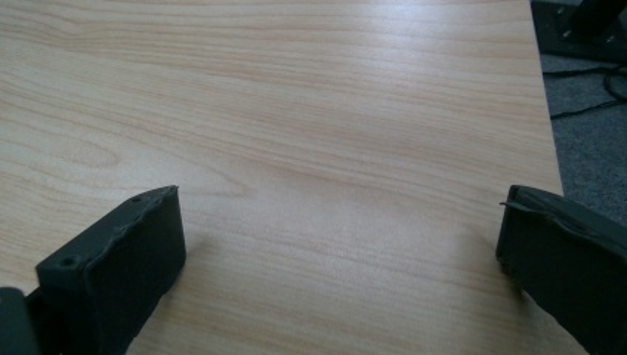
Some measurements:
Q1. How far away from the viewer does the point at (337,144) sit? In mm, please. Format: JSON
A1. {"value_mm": 119}

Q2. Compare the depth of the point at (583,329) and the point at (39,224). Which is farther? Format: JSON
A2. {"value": "point at (39,224)"}

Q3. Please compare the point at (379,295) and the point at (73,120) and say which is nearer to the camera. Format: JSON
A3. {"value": "point at (379,295)"}

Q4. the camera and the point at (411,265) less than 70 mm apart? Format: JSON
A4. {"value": false}

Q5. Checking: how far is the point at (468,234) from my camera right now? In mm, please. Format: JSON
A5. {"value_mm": 101}

